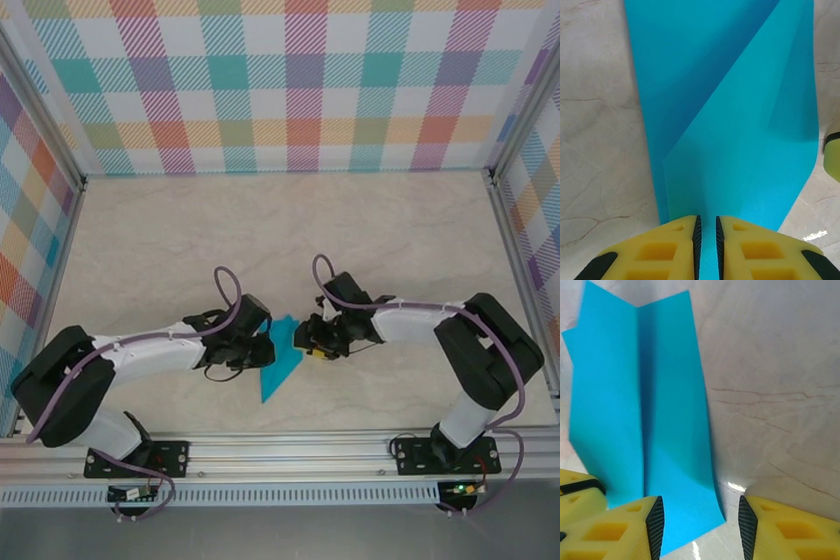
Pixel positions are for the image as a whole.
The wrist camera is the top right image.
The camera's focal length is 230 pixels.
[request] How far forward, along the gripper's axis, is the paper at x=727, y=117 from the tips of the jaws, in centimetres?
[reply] 3.1 centimetres
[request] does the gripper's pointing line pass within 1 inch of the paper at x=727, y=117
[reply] no
